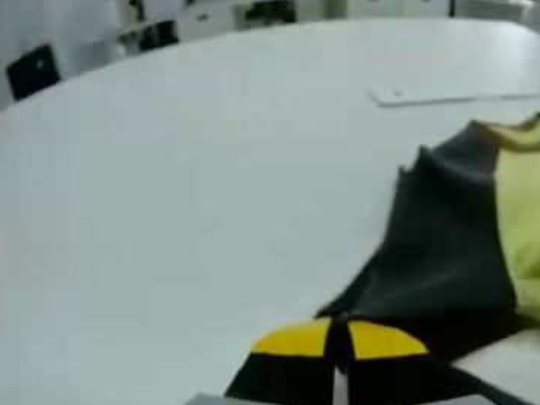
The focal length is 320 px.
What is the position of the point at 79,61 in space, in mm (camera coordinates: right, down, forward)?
(-1523, -1017, 1990)

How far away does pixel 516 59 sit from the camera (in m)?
0.450

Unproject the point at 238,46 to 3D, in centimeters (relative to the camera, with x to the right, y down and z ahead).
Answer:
(-8.3, -35.0, 67.3)

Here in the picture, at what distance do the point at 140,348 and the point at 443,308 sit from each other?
0.556 feet

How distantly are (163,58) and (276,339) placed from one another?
79.7 centimetres

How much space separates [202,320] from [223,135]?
0.713 ft

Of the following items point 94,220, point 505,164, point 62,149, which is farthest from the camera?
point 62,149

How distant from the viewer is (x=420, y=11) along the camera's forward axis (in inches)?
72.04

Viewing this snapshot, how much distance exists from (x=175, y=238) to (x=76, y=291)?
9.4 centimetres

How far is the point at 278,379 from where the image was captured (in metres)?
0.076

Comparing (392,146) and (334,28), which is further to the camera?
(334,28)

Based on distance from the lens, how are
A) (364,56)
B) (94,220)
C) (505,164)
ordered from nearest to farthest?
(505,164)
(94,220)
(364,56)

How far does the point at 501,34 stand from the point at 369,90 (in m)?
0.634

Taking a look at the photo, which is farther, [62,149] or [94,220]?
[62,149]

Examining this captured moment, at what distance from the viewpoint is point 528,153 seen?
8.73 inches

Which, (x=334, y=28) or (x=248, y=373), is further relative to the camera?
(x=334, y=28)

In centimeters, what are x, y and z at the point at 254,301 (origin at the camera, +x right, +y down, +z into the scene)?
(-1.1, 5.8, 18.5)

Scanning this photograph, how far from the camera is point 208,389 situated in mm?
147

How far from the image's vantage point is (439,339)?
0.130 metres

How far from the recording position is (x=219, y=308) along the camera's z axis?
0.606 ft

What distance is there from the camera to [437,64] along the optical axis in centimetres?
43.9

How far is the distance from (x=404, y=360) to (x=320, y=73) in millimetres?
447

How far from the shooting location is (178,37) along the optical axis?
191.3 cm
